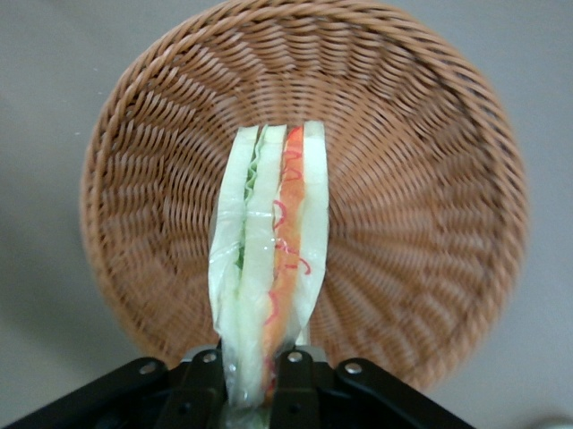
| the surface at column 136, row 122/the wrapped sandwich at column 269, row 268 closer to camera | The wrapped sandwich at column 269, row 268 |
